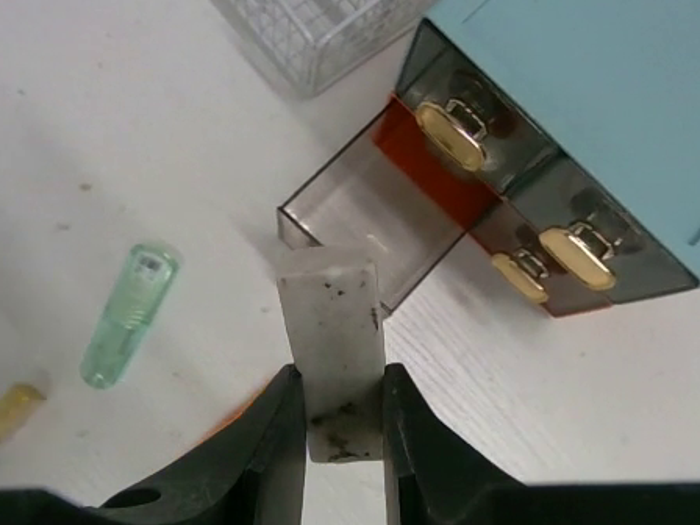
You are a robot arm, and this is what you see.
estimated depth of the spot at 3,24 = 38.7 cm.
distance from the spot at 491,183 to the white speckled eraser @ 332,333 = 20.6 cm.
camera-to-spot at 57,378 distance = 35.1 cm.
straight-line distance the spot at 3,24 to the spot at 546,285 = 36.3 cm.
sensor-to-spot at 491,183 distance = 31.8 cm.
